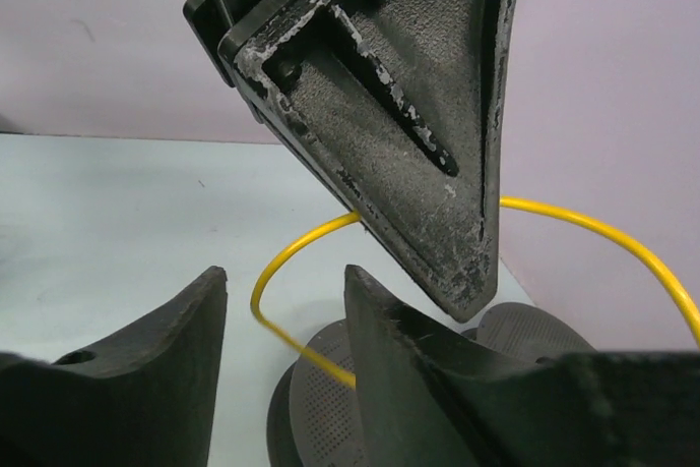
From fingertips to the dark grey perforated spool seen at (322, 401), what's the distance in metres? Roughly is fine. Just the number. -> 0.26
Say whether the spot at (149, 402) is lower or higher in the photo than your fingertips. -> lower
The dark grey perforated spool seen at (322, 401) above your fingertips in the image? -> no
